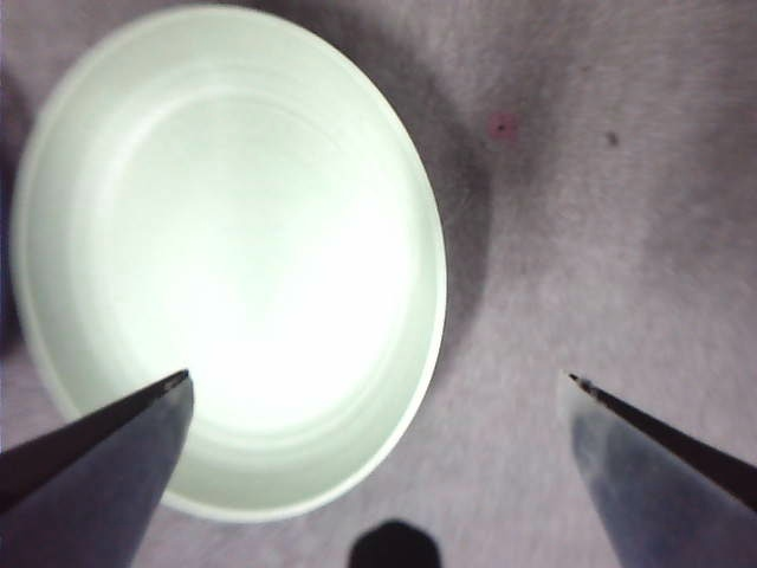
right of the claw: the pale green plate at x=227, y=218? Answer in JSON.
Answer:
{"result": false}
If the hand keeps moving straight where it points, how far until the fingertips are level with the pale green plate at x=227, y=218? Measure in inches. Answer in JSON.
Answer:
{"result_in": 4.6}
